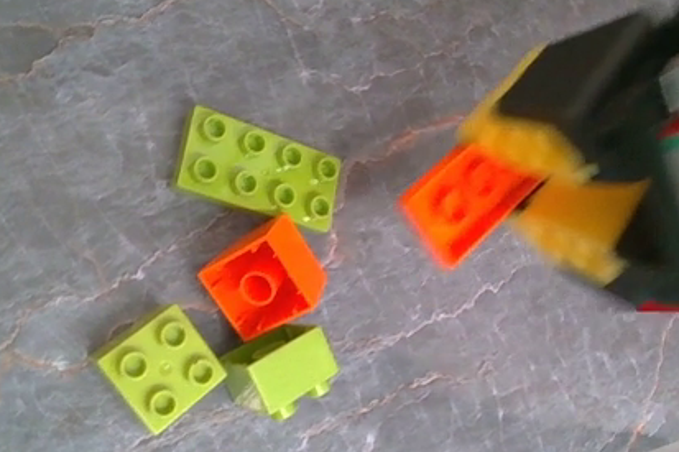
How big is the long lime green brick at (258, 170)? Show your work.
Physical size ≈ 6.3 cm
Edge pixels: (183, 145), (334, 195)
Size in pixels = √((334 - 183)² + (195 - 145)²) = 159 px
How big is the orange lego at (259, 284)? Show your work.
Physical size ≈ 4.0 cm
Edge pixels: (221, 309), (311, 252)
Size in pixels = √((311 - 221)² + (309 - 252)²) = 107 px
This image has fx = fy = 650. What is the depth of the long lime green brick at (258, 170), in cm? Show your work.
Depth = focal length · physical size / size in pixels = 650 · 6.3 / 159 = 25.8 cm
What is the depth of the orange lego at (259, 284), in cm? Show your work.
Depth = focal length · physical size / size in pixels = 650 · 4.0 / 107 = 24.3 cm
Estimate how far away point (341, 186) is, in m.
0.278
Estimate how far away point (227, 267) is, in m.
0.235
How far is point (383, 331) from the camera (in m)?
0.286
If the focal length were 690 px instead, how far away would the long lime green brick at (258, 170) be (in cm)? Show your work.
Depth = focal length · physical size / size in pixels = 690 · 6.3 / 159 = 27.3 cm
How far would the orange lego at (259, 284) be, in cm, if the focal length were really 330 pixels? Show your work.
Depth = focal length · physical size / size in pixels = 330 · 4.0 / 107 = 12.3 cm
